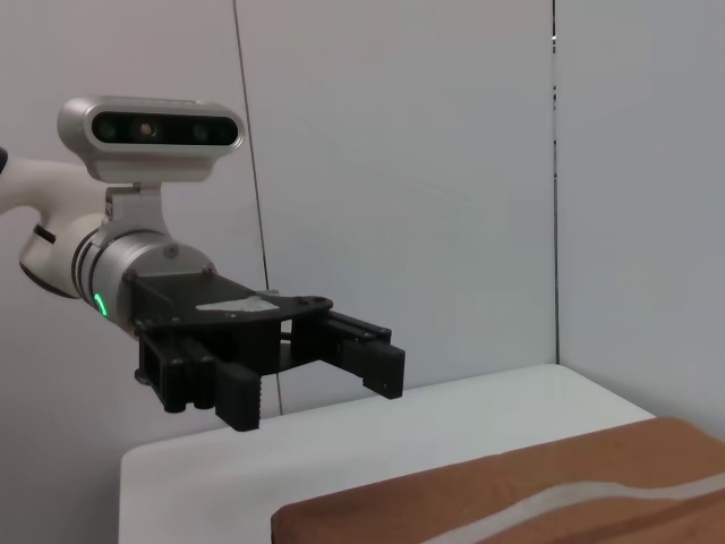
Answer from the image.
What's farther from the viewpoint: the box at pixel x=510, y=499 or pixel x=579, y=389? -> Pixel x=579, y=389.
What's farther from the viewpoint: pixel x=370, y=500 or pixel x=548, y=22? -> Pixel x=548, y=22.
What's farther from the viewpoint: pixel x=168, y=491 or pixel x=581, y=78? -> Pixel x=581, y=78.
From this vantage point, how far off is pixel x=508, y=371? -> 99.9 cm.
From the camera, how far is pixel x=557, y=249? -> 97.2 cm.
